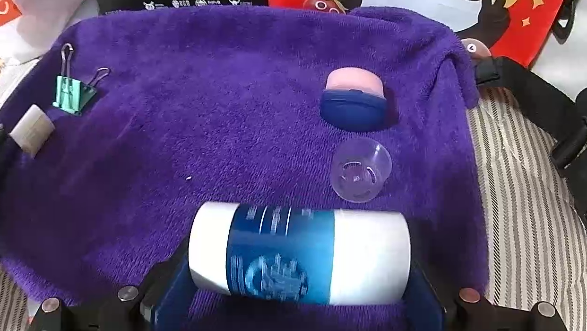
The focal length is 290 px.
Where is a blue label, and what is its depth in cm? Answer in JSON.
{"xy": [281, 250], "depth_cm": 8.7}
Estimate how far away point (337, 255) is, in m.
0.09
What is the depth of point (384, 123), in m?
0.16
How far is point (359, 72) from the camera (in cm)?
16.0
